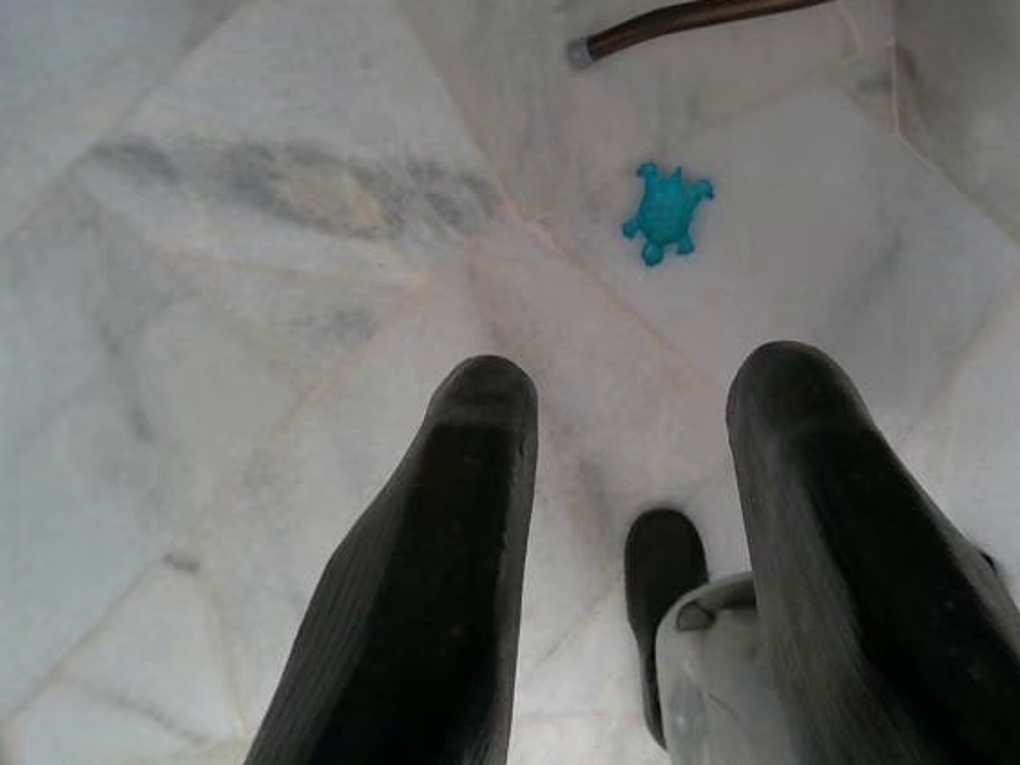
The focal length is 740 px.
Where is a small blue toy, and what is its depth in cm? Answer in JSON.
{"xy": [671, 202], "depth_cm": 65.5}
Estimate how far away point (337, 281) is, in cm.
66.0
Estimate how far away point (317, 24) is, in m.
0.689
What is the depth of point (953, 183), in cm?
68.5
